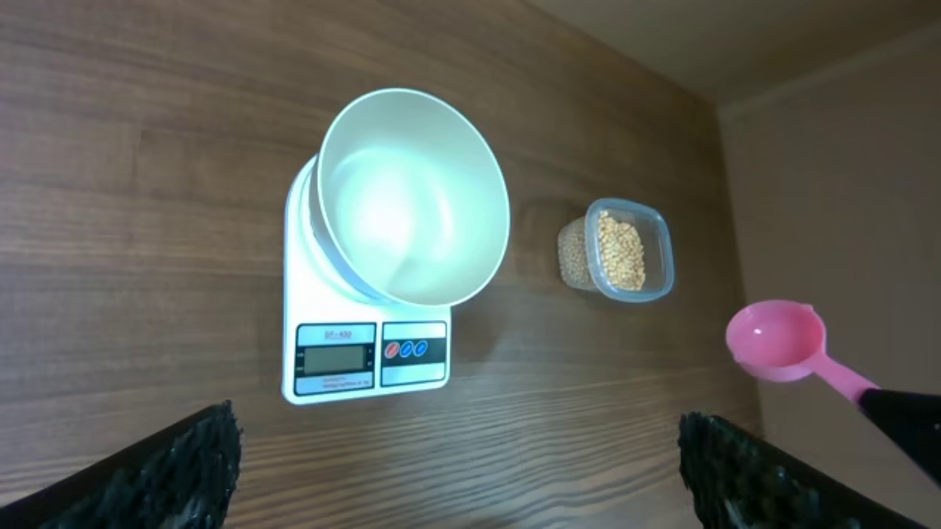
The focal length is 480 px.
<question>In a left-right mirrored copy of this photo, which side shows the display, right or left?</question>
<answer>right</answer>
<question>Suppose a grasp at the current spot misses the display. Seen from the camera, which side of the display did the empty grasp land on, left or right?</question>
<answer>right</answer>
